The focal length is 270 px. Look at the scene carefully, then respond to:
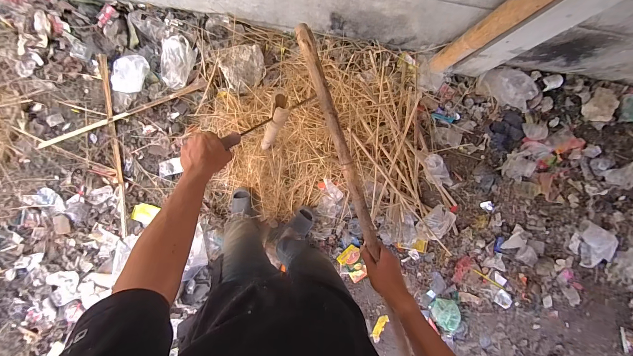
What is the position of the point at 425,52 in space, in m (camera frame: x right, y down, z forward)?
(0.592, -0.683, 1.458)

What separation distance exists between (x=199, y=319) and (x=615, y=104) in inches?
87.96

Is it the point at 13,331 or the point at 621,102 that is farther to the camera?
the point at 621,102

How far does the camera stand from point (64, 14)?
1.269 m

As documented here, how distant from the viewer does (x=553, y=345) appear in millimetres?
1536

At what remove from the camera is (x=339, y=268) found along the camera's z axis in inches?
57.87

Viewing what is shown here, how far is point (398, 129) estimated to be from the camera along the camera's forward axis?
4.737 feet

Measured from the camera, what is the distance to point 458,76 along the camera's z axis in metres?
1.520

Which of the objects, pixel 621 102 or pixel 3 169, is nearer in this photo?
pixel 3 169

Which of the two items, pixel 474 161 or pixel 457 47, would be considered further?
pixel 474 161

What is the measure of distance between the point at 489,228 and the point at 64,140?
225.8 cm

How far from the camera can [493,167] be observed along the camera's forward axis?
151.9cm

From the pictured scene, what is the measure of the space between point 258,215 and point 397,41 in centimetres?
116.2

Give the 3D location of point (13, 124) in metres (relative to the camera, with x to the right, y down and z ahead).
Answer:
(-1.397, -0.248, 1.237)

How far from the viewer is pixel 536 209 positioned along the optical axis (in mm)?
1538

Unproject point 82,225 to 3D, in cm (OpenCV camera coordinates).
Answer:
(-115.9, 23.7, 132.8)

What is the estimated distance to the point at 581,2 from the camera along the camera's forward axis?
906 millimetres

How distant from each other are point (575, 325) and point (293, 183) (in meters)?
1.838

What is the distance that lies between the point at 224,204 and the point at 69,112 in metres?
0.849

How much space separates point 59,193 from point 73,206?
3.45 inches

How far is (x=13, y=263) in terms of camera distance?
1.286 metres
